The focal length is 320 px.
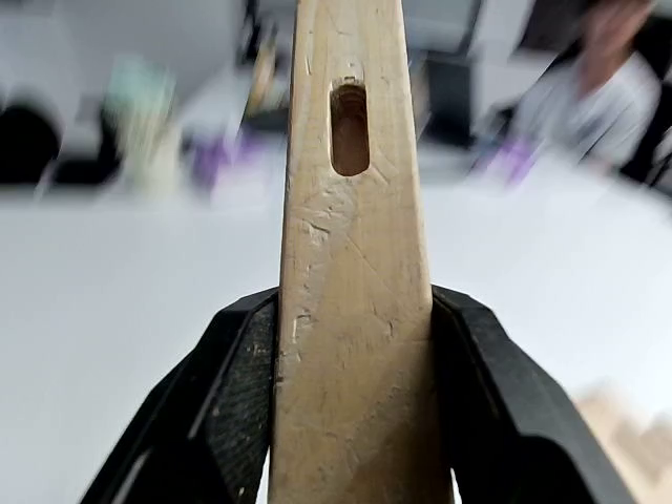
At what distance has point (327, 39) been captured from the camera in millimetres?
103

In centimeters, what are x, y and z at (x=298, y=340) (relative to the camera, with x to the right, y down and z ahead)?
(-1.1, 1.7, 7.8)

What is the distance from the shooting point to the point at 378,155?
0.302 ft

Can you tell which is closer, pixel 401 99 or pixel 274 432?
pixel 274 432

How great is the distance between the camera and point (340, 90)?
101mm

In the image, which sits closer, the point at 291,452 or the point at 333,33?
the point at 291,452

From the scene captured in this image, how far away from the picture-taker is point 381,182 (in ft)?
0.295

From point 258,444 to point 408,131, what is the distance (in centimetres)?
9.1

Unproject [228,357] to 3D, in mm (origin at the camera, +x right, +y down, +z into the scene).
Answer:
(-22, 16, 61)

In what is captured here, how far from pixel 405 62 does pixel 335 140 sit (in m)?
0.033

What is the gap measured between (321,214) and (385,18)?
7.4 centimetres

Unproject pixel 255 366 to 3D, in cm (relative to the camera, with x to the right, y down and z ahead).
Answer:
(-1.9, 2.1, 6.9)

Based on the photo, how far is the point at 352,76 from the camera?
10.0 cm

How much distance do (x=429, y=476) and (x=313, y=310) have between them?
0.044 meters

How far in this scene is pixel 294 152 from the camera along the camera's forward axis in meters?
0.094

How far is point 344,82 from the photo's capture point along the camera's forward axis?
99 mm

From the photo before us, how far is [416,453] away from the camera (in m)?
0.070

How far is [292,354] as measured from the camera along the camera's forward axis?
0.077 m

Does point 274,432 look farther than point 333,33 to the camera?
No

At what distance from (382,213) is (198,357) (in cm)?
5.7
